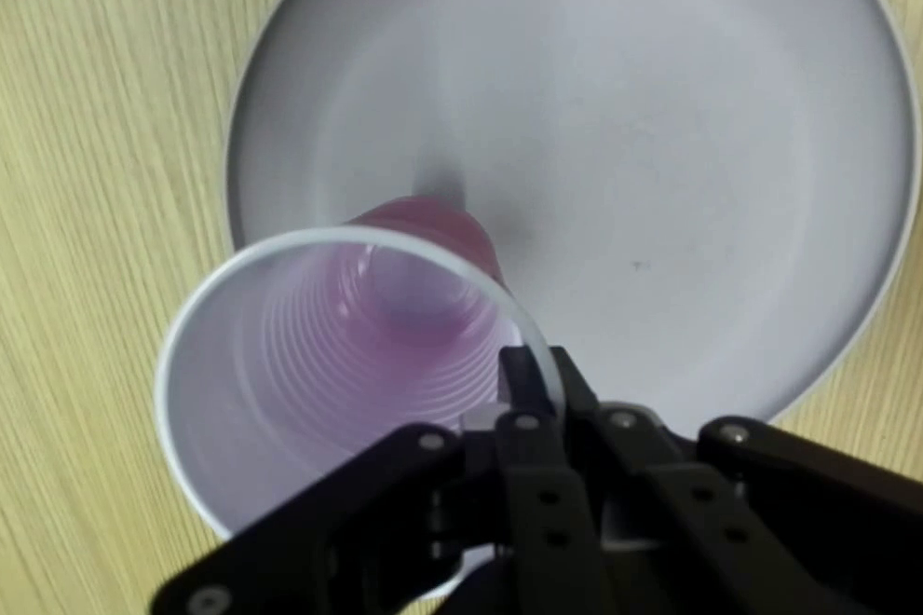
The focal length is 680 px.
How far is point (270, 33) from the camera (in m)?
0.26
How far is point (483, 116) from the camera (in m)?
0.27
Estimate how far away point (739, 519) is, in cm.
9.4
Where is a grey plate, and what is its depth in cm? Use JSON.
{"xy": [696, 177], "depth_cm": 26.6}
